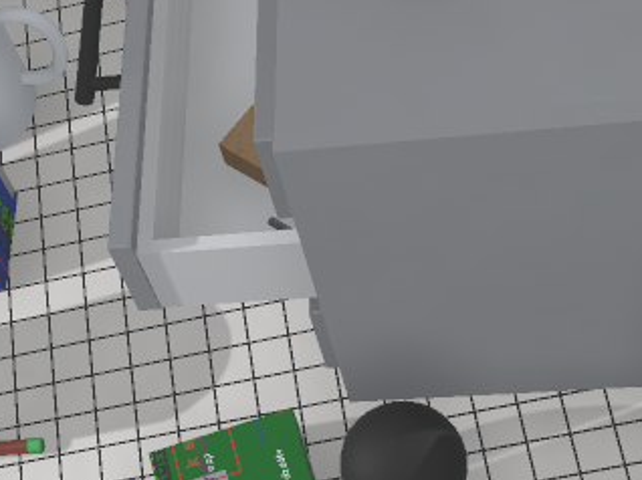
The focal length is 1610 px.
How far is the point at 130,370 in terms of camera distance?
0.939m

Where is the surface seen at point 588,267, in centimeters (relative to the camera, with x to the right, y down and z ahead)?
(12.7, 1.3, 77.7)

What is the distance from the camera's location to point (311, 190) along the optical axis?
2.359 feet

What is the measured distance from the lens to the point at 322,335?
2.864 feet

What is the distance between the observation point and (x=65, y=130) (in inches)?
40.82

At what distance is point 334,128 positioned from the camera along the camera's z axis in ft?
2.279

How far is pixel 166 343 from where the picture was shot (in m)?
0.944

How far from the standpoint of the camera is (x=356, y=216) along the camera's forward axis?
73.8 cm

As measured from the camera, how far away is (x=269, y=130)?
2.348ft
